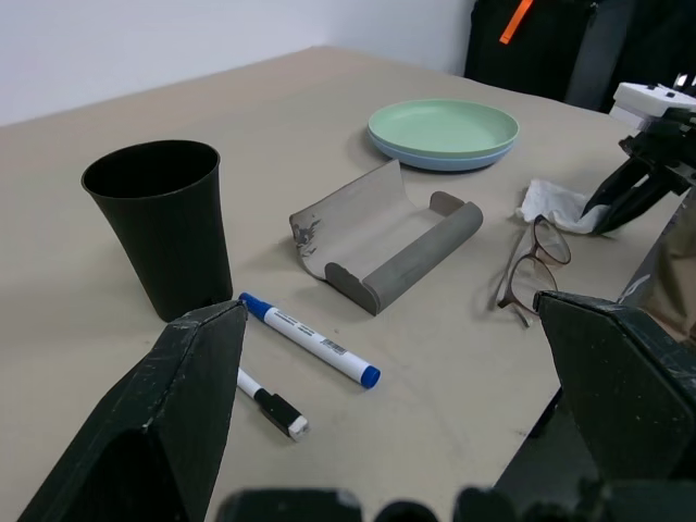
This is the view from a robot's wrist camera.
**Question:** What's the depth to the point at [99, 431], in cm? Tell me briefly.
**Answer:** 5.8cm from the camera.

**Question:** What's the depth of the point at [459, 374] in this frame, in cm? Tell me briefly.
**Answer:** Roughly 26.3cm.

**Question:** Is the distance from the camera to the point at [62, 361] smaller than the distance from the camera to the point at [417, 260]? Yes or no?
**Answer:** Yes.

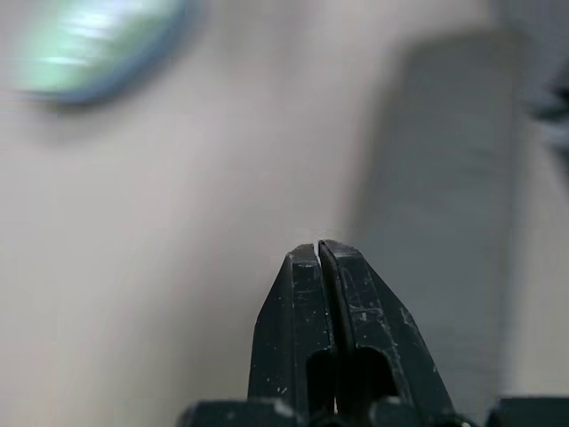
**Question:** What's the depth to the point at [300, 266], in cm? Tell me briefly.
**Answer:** 7.8cm from the camera.

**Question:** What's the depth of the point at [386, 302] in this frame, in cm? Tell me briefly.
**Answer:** Roughly 6.8cm.

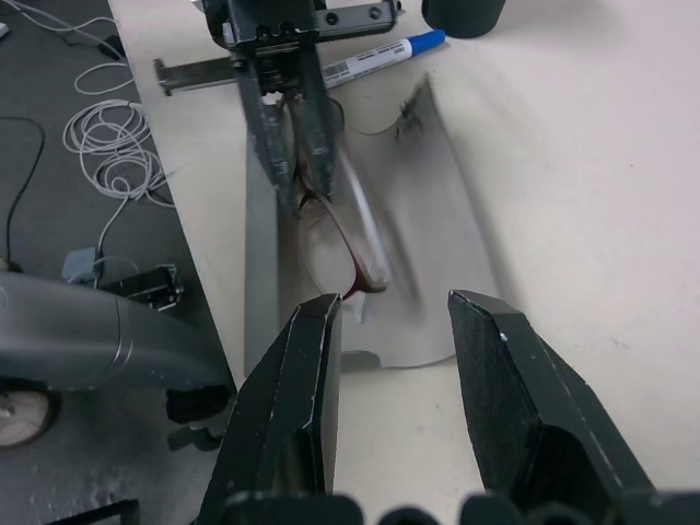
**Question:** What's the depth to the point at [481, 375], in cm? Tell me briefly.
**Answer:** 8.0cm from the camera.

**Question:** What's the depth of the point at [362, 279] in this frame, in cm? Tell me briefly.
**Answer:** Roughly 19.6cm.

